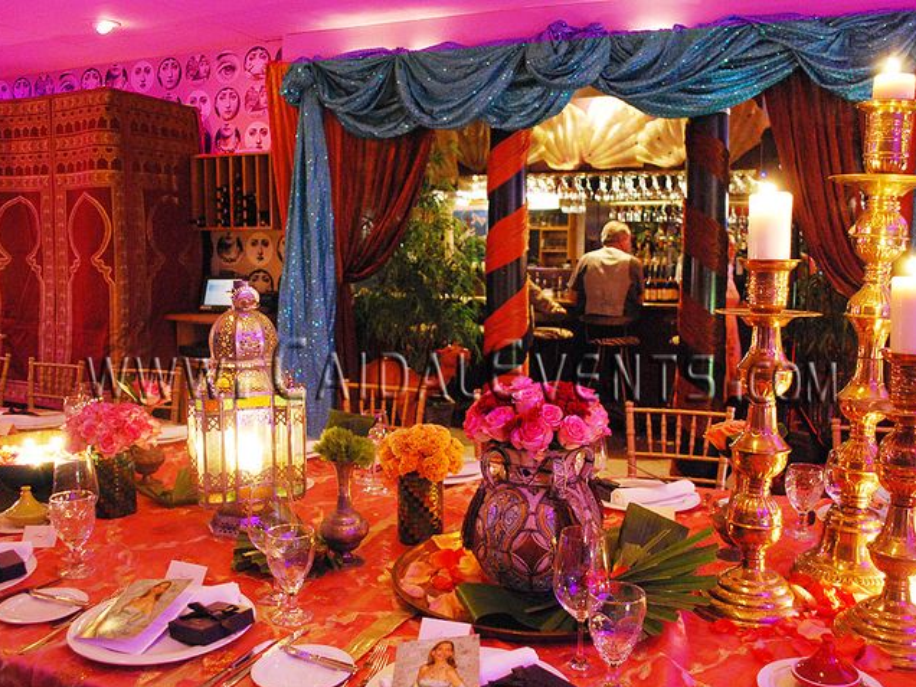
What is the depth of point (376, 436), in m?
2.46
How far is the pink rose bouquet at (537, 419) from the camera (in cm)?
161.5
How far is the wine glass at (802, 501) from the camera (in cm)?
194.2
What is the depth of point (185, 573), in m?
1.69
